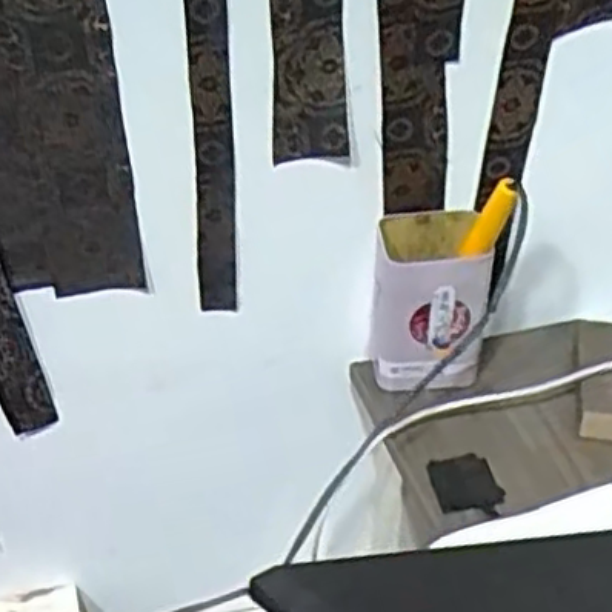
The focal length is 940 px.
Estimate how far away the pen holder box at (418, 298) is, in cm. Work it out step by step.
Endpoints: (443, 210), (429, 388)
Real size: about 12.9 cm
Apparent size = sqrt((443 - 429)^2 + (388 - 210)^2) = 179 px
Distance from the camera = focal length * real size / apparent size = 940 * 12.9 / 179 = 67.7 cm
